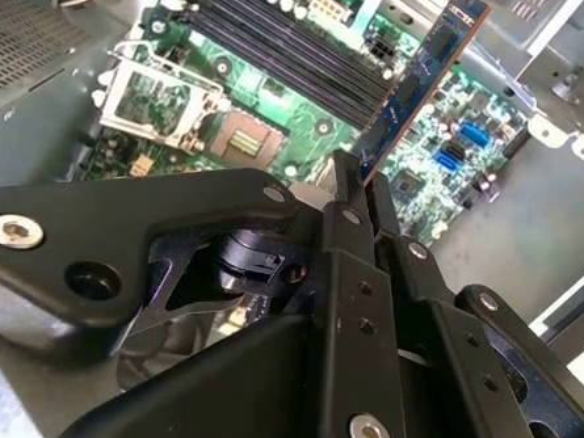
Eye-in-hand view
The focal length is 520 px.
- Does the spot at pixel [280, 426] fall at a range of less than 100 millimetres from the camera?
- Yes.
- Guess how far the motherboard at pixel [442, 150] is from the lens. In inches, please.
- Roughly 13.4 inches.
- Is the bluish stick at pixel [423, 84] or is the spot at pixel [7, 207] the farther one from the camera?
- The bluish stick at pixel [423, 84], it's more distant.
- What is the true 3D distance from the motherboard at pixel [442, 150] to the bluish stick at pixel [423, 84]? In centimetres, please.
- About 21.4 centimetres.
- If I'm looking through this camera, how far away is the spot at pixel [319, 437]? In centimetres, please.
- Looks like 6.1 centimetres.
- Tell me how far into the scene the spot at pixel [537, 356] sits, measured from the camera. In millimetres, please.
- Depth: 102 millimetres.
